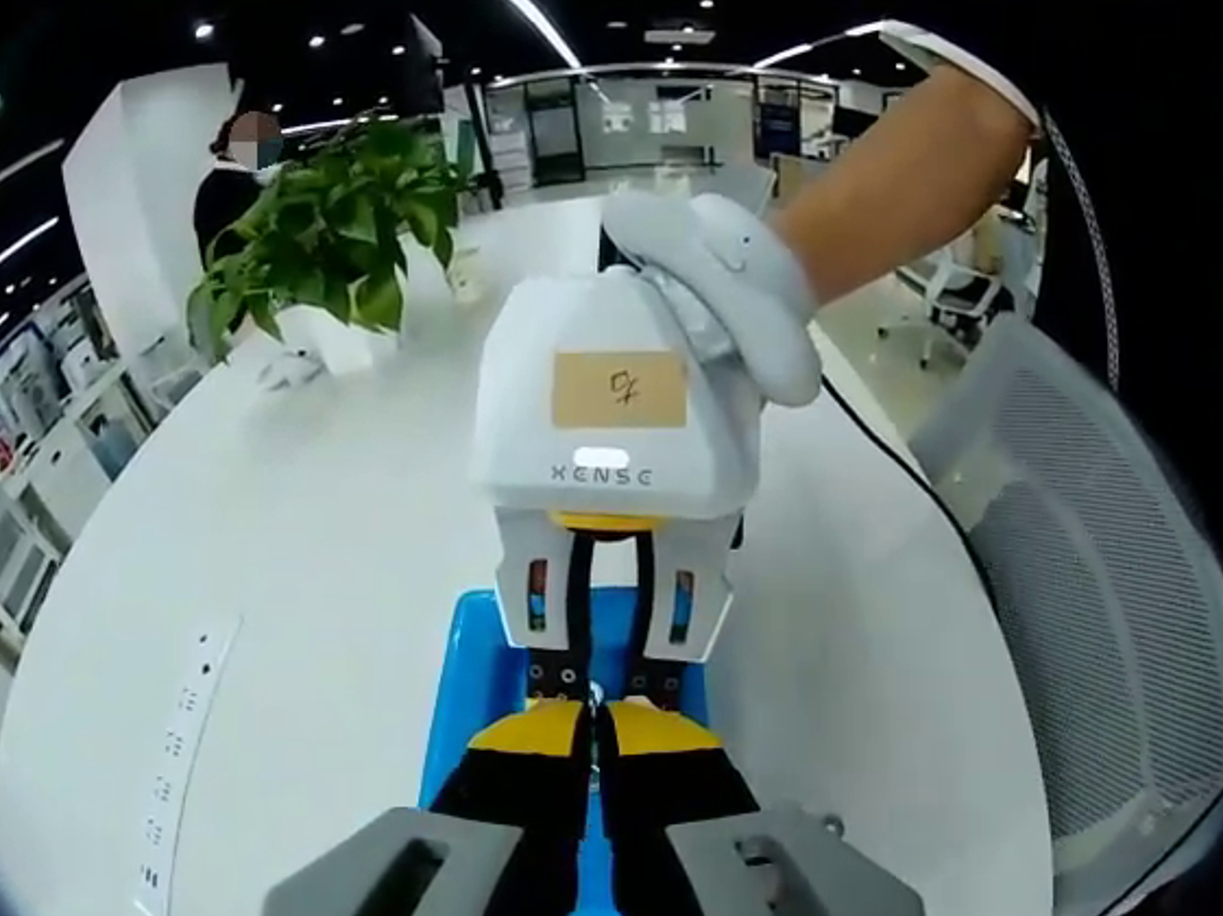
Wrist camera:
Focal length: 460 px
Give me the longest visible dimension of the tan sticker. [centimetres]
2.6
